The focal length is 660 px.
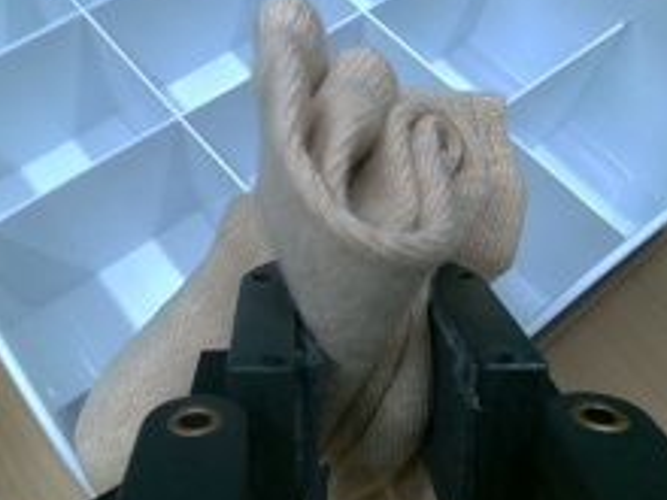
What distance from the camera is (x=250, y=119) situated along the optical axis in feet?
0.79

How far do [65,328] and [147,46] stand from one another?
117 mm

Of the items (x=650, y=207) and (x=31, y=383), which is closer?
(x=31, y=383)

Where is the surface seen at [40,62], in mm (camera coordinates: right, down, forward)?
(-107, -69, 236)

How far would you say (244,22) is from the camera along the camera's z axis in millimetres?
290

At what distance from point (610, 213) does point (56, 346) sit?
0.709ft

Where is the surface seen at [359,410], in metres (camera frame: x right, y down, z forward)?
(0.003, 0.022, 0.088)

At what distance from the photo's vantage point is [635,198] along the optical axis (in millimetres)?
270

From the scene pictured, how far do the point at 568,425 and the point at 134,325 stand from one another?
193mm

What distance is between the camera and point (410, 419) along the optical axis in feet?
0.29

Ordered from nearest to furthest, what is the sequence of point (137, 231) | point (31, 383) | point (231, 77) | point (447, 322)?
point (447, 322)
point (31, 383)
point (137, 231)
point (231, 77)

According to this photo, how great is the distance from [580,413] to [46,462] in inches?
7.69

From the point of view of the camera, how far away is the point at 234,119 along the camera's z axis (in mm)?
234

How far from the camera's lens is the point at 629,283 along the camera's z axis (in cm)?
25.4

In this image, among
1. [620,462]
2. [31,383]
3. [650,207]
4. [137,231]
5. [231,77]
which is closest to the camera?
[620,462]

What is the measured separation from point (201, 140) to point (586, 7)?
0.519 feet

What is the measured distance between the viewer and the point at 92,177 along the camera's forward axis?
0.670 ft

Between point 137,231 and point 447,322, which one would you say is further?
point 137,231

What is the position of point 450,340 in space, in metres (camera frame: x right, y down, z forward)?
(0.014, 0.011, 0.081)

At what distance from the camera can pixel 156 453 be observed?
0.06 metres

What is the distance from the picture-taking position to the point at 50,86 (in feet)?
0.81

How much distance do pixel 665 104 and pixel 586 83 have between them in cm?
3.0

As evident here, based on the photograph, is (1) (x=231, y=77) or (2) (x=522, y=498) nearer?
(2) (x=522, y=498)
